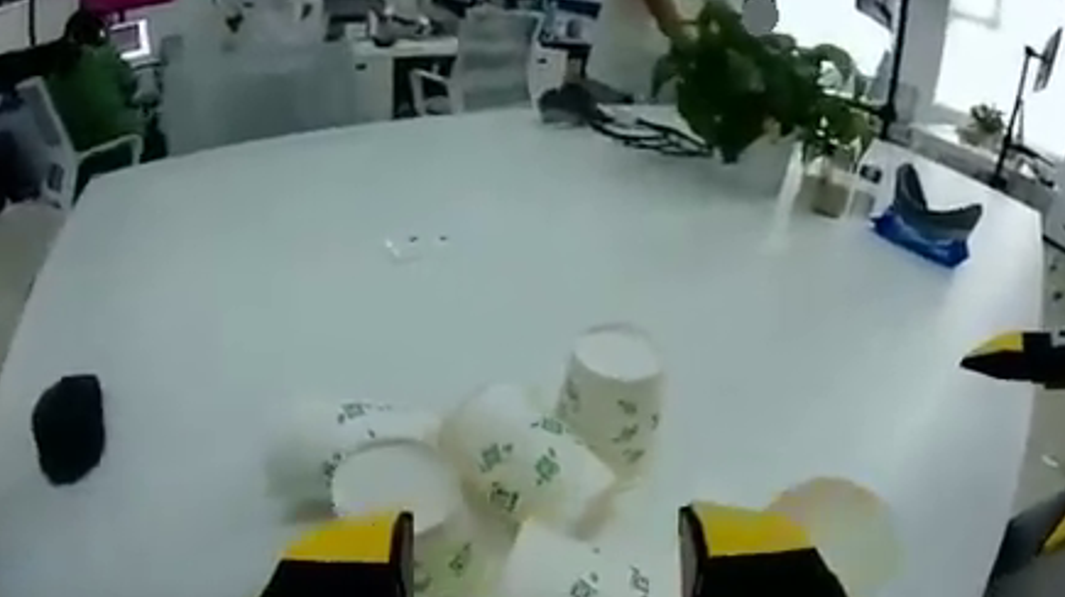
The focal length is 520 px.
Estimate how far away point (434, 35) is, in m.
3.711
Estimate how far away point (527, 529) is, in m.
0.196
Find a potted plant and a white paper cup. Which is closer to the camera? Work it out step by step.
Potted plant: at (752, 94), depth ≈ 71.8 cm
White paper cup: at (610, 400), depth ≈ 26.6 cm
Depths: 26.6 < 71.8
Answer: white paper cup
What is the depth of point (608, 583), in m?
0.179
